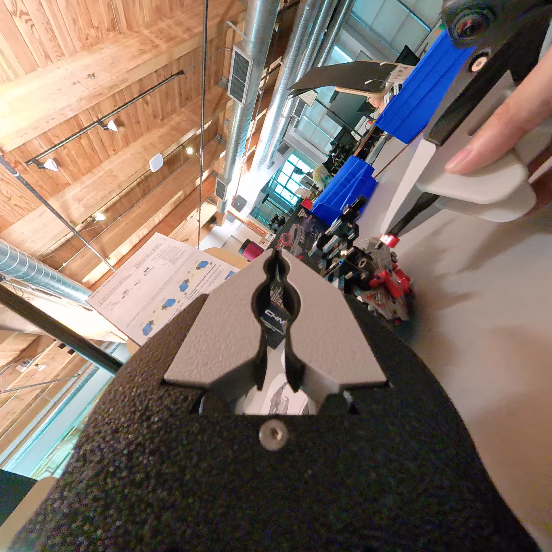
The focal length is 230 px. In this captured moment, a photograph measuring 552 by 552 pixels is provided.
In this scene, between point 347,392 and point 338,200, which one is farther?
point 338,200

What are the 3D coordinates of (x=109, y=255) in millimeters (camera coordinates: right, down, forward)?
(-2952, -371, 4117)

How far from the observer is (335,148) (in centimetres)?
333.2

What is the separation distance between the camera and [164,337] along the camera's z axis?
0.255ft

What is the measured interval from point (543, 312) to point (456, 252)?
0.303ft

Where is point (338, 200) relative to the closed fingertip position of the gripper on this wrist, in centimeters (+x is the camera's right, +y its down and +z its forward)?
(20.9, -23.9, 62.5)

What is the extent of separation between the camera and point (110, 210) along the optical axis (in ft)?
12.971

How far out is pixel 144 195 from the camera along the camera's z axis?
178.21 inches

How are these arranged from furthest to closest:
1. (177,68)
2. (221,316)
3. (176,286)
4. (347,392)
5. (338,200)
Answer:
(177,68) > (338,200) > (176,286) > (221,316) > (347,392)

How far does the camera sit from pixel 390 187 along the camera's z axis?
1.659 feet

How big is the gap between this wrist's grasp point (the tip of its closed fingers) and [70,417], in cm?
707.2

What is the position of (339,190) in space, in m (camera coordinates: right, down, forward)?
(0.207, -0.277, 0.748)

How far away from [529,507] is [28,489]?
214.5 centimetres

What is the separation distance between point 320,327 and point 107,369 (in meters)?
0.966

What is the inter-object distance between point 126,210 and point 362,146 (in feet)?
13.633

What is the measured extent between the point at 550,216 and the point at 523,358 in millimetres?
101

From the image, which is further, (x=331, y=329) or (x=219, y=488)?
(x=331, y=329)

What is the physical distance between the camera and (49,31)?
197.2 centimetres

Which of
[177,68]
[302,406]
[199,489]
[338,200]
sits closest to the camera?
[199,489]

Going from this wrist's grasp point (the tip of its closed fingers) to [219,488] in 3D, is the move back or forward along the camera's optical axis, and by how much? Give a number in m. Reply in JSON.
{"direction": "back", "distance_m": 0.110}

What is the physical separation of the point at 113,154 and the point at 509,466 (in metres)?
4.420

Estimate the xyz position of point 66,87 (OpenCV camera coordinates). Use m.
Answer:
(-1.907, -1.713, 2.105)

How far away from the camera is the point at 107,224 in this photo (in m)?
4.108

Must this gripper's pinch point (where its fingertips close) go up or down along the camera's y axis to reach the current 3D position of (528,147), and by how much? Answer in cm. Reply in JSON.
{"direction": "up", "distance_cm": 6.3}

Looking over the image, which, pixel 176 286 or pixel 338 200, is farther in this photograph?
pixel 338 200

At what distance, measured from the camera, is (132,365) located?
0.068 metres

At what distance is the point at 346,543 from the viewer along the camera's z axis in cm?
3.7
